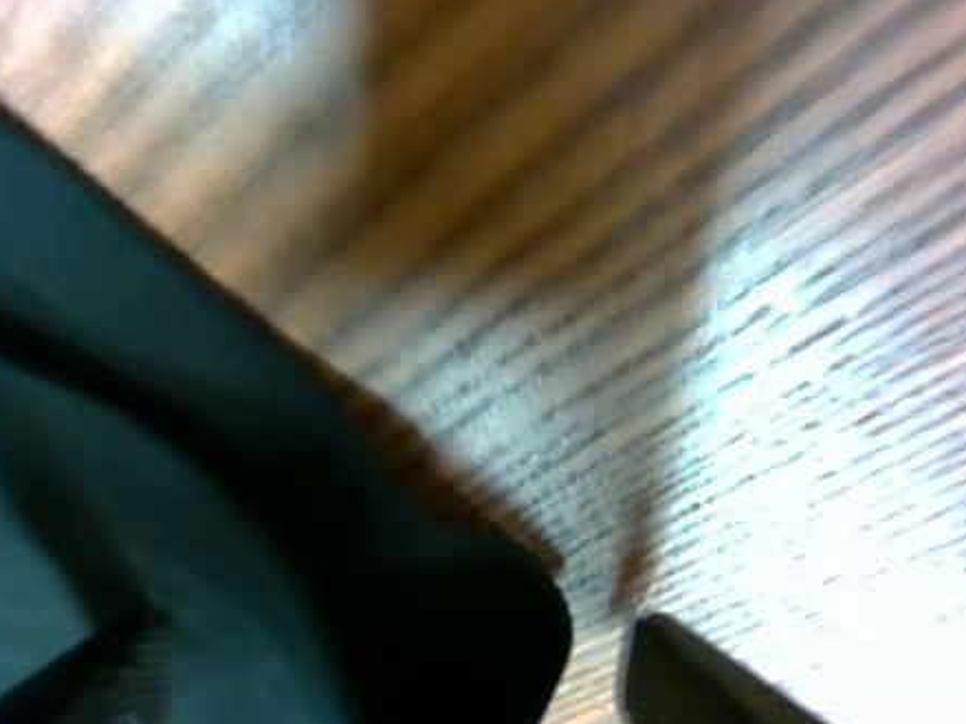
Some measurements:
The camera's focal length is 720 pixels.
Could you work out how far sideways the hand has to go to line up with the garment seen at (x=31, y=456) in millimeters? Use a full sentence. For the fingers to line up with the garment seen at (x=31, y=456), the hand should shift 40 mm to the left.
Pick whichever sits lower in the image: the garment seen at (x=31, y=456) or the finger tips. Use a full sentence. In the image, the finger tips appear lower than the garment seen at (x=31, y=456).
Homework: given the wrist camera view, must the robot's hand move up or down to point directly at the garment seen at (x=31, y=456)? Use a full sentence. In image space, the end effector points at the garment seen at (x=31, y=456) after moving up.
